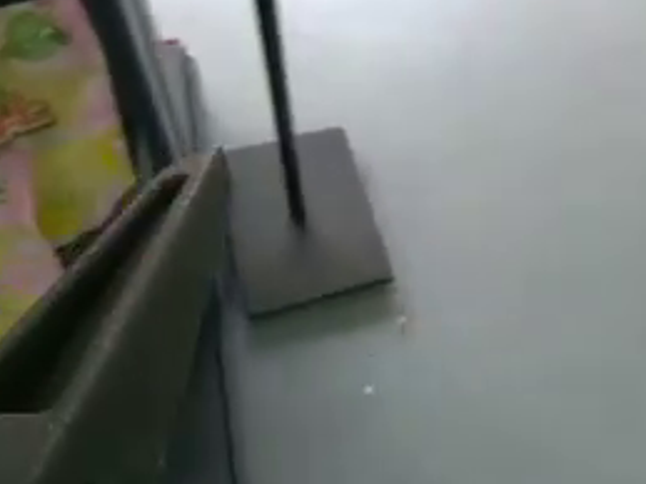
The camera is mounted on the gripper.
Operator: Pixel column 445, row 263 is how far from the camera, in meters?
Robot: 1.279 m
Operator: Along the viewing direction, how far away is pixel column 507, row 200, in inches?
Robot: 52.2 in
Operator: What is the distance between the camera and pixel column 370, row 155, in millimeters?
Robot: 1370 mm
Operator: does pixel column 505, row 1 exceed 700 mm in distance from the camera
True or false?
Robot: true
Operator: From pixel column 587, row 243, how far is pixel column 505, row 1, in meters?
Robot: 0.531 m
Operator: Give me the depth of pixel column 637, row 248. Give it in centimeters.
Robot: 127.3 cm
